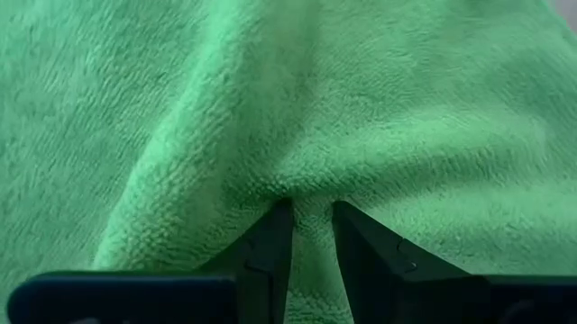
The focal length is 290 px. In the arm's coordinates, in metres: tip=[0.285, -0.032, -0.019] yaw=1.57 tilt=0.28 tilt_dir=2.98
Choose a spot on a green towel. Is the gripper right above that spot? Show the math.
Green towel: at (310, 194)
Where the gripper would land: (317, 215)
Error right in the picture ≈ -0.004 m
Error up in the picture ≈ 0.010 m
Picture right, in the arm's axes = (cos(yaw), sin(yaw)) = (cos(1.57), sin(1.57)) = (0.001, 1.000)
Picture up, in the arm's axes = (-sin(yaw), cos(yaw)) = (-1.000, 0.001)
Move = error right × picture right + error up × picture up = -0.004 × (0.001, 1.000) + 0.010 × (-1.000, 0.001) = (-0.010, -0.004) m
Goal = tip + move = (0.285, -0.032) + (-0.010, -0.004) = (0.275, -0.036) m
Length of the move = √((-0.010)² + (-0.004)²) = 0.011 m
Lined up (within 0.02 m)? 0.011 < 0.02, so yes
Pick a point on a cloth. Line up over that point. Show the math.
Cloth: at (270, 90)
Where the gripper would land: (317, 215)
Error right in the picture ≈ -0.017 m
Error up in the picture ≈ 0.044 m
Picture right, in the arm's axes = (cos(yaw), sin(yaw)) = (cos(1.57), sin(1.57)) = (0.001, 1.000)
Picture up, in the arm's axes = (-sin(yaw), cos(yaw)) = (-1.000, 0.001)
Move = error right × picture right + error up × picture up = -0.017 × (0.001, 1.000) + 0.044 × (-1.000, 0.001) = (-0.044, -0.017) m
Goal = tip + move = (0.285, -0.032) + (-0.044, -0.017) = (0.241, -0.049) m
Length of the move = √((-0.044)² + (-0.017)²) = 0.047 m
Lined up already (within 0.02 m)? 0.047 ≥ 0.02, so no
